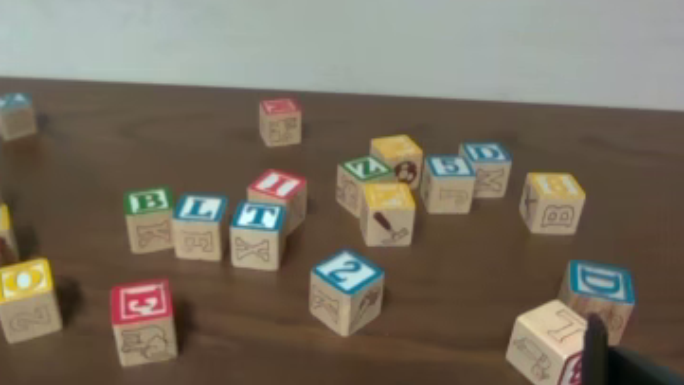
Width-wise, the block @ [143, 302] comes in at 3 cm.
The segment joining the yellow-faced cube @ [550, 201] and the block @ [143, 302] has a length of 27 cm.
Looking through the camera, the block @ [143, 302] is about 31 cm away.
